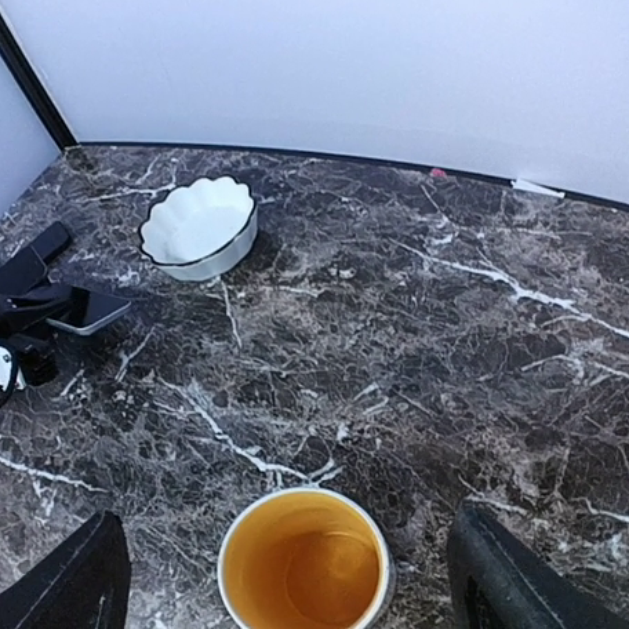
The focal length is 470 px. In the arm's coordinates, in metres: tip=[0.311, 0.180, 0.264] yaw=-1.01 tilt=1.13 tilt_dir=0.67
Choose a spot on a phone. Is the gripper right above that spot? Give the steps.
Phone: pixel (94, 311)
Where the gripper would land: (369, 590)
Error right in the picture ≈ -0.248 m
Error up in the picture ≈ 0.252 m
Picture right, in the arm's axes = (cos(yaw), sin(yaw)) = (cos(-1.01), sin(-1.01)) = (0.532, -0.847)
Picture up, in the arm's axes = (-sin(yaw), cos(yaw)) = (0.847, 0.532)
Move = error right × picture right + error up × picture up = -0.248 × (0.532, -0.847) + 0.252 × (0.847, 0.532) = (0.082, 0.344) m
Target = tip + move = (0.311, 0.180) + (0.082, 0.344) = (0.393, 0.524) m
Distance to move = √(0.082² + 0.344²) = 0.354 m
Lined up (within 0.02 m)? 0.354 ≥ 0.02, so no
